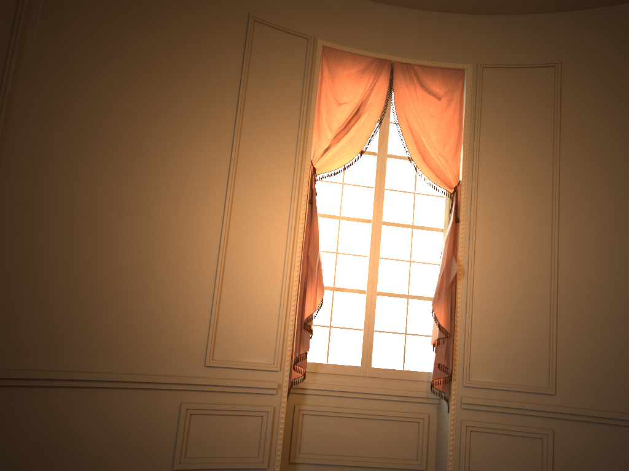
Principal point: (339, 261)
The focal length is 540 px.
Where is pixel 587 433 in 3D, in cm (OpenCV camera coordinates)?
(187, 131, 410)

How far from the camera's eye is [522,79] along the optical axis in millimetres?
4753

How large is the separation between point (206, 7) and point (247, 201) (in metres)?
1.53

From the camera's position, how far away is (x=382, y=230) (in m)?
4.76

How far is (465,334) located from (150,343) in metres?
2.42

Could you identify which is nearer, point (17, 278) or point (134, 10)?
point (17, 278)

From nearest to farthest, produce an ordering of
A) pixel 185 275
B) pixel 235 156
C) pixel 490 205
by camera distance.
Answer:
pixel 185 275 < pixel 235 156 < pixel 490 205

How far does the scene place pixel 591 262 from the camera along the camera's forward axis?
432 centimetres

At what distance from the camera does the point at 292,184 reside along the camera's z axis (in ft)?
14.4

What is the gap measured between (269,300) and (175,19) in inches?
87.0

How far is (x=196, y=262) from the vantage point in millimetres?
3970

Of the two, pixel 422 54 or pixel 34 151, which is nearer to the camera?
pixel 34 151

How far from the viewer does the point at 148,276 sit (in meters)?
3.76

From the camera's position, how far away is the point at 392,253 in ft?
15.6

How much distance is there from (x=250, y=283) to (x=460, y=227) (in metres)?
1.80

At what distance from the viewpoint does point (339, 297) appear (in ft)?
15.1

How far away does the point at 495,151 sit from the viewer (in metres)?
4.68

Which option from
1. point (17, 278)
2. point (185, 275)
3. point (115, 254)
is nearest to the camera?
point (17, 278)

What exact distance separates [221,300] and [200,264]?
313 millimetres

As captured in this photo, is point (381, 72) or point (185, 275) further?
point (381, 72)

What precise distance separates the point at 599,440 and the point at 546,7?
362 centimetres

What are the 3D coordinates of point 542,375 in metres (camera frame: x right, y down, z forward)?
(1.59, 0.90, 4.27)

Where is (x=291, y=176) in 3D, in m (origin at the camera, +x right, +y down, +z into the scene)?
(-0.39, -0.68, 4.41)
